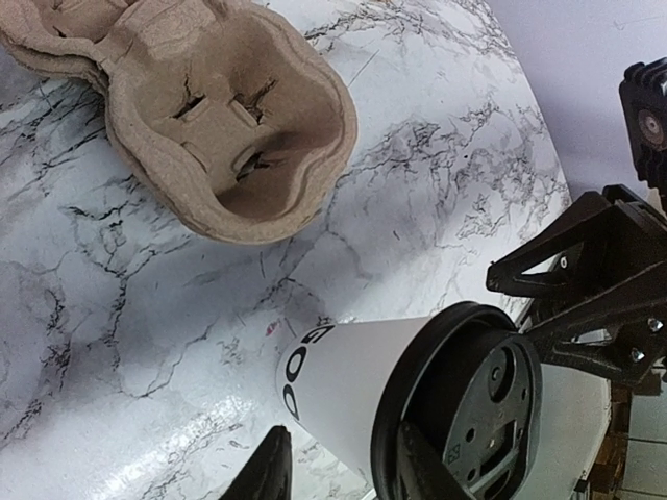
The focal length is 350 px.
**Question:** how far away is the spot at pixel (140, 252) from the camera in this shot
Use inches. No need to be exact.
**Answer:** Close to 6 inches.

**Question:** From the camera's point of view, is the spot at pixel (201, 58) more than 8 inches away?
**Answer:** no

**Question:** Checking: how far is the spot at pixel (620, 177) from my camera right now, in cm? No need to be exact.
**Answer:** Its depth is about 44 centimeters.

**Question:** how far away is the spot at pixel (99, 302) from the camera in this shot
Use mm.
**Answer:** Its depth is about 141 millimeters.

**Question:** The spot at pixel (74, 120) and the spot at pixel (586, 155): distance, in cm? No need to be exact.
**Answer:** About 65 centimeters.

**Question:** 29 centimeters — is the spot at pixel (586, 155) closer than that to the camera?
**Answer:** no

